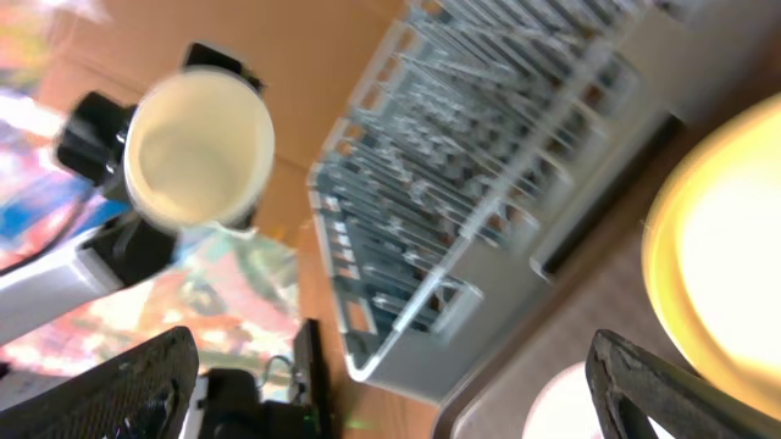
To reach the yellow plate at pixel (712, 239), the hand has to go right.
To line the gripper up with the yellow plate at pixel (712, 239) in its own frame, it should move 19.8 cm right and 4.1 cm down.
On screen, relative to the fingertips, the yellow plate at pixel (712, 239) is higher.
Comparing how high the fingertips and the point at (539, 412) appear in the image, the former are higher.
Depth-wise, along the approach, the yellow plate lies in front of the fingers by 14.3 cm.
